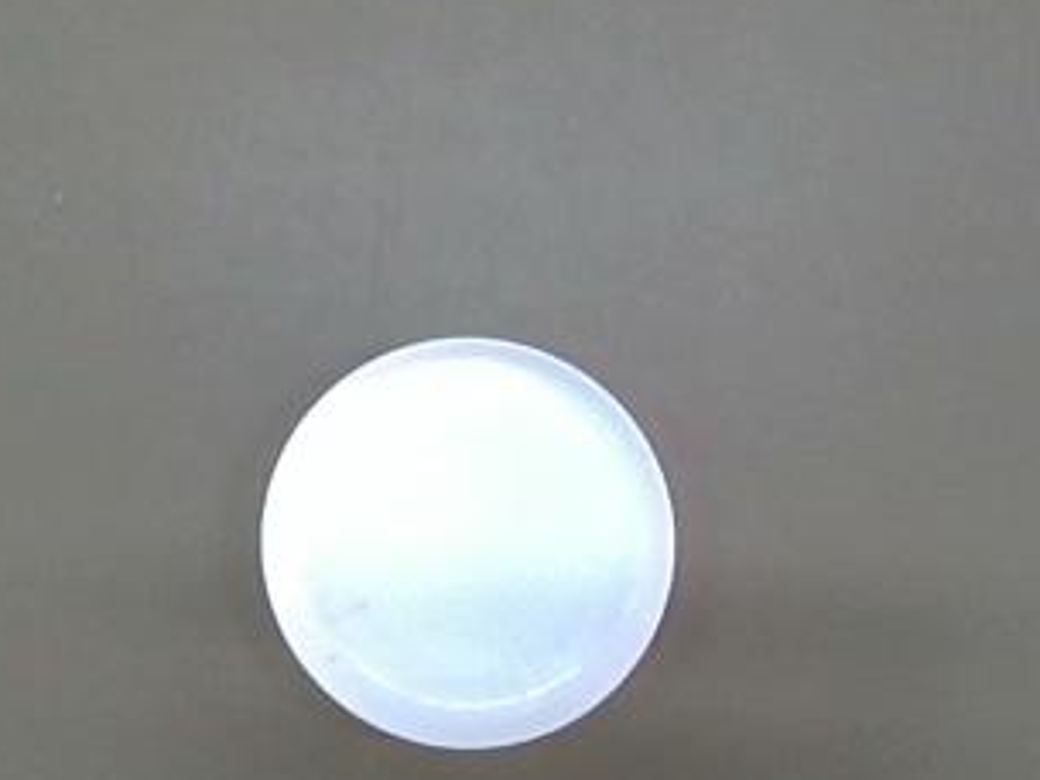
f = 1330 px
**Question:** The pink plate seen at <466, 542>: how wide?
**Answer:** 189 mm

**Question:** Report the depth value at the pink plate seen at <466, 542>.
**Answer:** 612 mm

